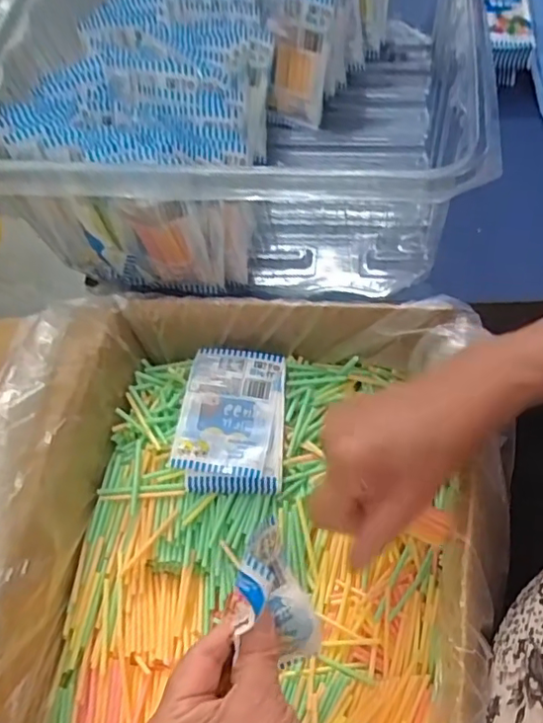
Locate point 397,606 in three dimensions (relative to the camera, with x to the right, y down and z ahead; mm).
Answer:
(83, 167, 349)

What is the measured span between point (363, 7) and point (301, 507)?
516 millimetres

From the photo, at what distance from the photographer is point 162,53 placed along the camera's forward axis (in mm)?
539

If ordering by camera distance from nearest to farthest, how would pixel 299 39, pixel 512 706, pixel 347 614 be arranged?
pixel 512 706 < pixel 347 614 < pixel 299 39

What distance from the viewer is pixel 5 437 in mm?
381

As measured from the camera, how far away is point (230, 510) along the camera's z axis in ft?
1.377

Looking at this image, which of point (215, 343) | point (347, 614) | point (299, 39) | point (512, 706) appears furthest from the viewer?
point (299, 39)

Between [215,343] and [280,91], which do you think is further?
[280,91]

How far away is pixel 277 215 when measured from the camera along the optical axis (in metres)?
0.516

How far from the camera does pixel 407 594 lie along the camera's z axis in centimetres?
35.2

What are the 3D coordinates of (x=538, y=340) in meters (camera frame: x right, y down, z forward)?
(0.150, -0.010, 0.309)

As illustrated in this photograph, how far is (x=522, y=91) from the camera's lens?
2.022 ft

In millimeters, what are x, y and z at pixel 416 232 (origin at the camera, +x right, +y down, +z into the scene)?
(125, -99, 501)

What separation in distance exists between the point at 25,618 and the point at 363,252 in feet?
1.204

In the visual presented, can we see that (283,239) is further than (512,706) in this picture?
Yes

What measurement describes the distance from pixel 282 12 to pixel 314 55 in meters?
0.042

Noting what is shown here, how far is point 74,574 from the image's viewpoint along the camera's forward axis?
1.303ft

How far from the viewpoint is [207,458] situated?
1.375 feet

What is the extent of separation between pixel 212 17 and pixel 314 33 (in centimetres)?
8.9

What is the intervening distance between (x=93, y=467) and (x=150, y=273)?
16.2 cm

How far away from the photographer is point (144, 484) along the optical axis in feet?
1.432

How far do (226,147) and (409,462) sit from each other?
0.945 ft
